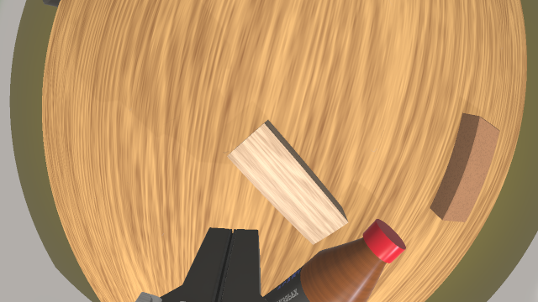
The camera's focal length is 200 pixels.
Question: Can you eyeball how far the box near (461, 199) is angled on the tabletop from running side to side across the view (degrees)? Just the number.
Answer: 78

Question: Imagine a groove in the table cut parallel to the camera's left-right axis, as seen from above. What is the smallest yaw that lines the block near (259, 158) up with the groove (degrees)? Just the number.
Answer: 49

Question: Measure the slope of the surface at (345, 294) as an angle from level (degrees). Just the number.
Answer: 33

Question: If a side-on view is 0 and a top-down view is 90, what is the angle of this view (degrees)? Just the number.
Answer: 74

